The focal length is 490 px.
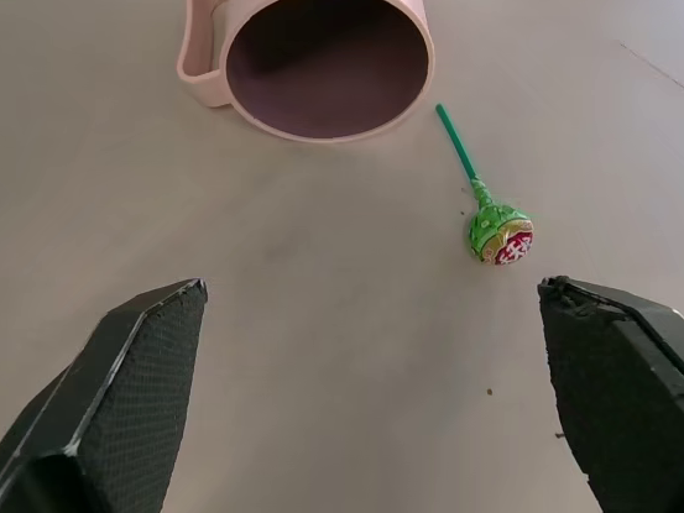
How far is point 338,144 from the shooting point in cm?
22.1

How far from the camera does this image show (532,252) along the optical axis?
0.212 metres

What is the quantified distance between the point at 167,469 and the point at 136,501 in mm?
13

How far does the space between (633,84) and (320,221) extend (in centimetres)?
20.5

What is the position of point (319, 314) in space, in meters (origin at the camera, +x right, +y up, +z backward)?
(-0.009, -0.022, -0.184)

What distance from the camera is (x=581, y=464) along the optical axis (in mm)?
83

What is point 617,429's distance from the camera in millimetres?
73

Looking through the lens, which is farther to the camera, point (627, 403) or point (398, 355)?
point (398, 355)

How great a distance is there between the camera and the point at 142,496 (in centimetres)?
6.8

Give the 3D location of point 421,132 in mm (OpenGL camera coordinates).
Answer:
(37, 58, -231)

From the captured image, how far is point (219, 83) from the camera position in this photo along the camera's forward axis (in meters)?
0.202

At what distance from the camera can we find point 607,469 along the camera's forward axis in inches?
2.98

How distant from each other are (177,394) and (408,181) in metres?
0.159

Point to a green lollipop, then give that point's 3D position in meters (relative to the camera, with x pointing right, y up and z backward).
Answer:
[499, 231], at (0.064, 0.010, -0.204)

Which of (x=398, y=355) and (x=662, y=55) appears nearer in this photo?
(x=398, y=355)

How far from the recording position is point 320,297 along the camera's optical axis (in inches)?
7.40

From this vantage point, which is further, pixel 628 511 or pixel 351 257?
pixel 351 257
